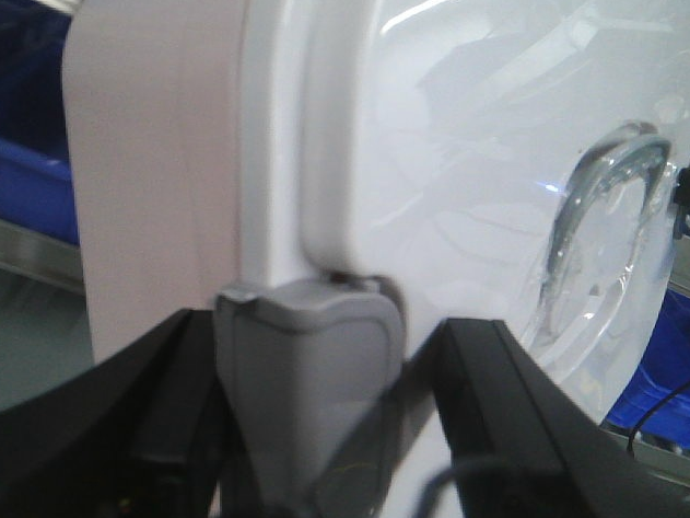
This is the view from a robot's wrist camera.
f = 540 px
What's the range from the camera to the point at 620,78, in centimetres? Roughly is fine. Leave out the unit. 16
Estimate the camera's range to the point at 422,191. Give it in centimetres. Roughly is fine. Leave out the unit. 11
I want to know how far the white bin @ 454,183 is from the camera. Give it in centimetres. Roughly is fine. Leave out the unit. 11
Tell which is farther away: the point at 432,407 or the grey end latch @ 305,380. point at 432,407
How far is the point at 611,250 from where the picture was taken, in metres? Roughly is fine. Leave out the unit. 0.21
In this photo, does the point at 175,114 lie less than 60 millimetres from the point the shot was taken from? No
